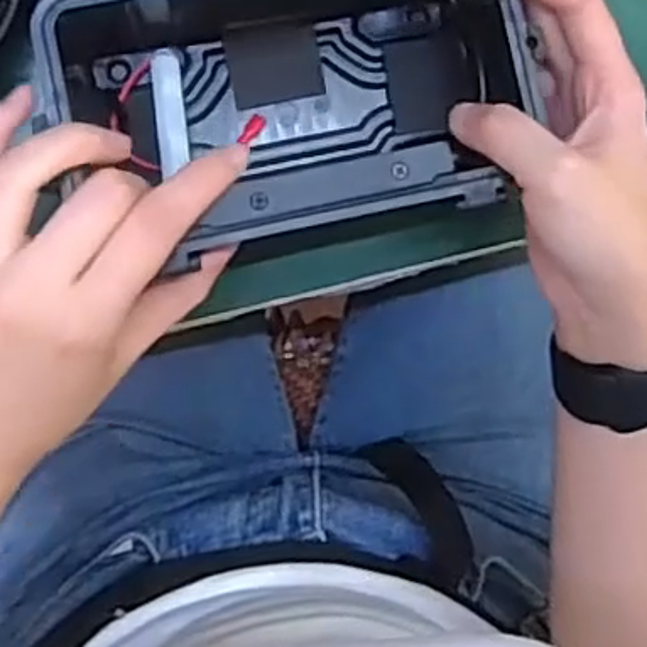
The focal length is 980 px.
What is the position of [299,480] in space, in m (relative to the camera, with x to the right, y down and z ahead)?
(-0.011, 0.078, 0.529)

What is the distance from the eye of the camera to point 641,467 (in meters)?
0.40

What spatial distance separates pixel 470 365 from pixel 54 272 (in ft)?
1.14

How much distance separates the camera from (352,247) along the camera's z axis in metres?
0.45

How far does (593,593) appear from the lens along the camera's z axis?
0.42 metres

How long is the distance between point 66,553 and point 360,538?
0.538 feet

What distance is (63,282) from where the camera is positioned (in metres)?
0.33

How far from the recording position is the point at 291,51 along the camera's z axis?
0.42 metres

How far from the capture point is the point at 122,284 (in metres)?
0.34

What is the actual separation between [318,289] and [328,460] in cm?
17.8

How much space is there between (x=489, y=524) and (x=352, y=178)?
0.29m

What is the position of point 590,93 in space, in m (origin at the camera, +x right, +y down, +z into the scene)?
(0.099, -0.085, 0.352)

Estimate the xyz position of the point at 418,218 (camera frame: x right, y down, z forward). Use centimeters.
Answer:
(4.4, -4.9, 45.4)

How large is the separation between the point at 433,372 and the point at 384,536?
0.14 meters

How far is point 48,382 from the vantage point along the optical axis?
34.8cm

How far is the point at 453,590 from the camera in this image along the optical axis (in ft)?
1.66

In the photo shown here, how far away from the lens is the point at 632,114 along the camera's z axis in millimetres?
351
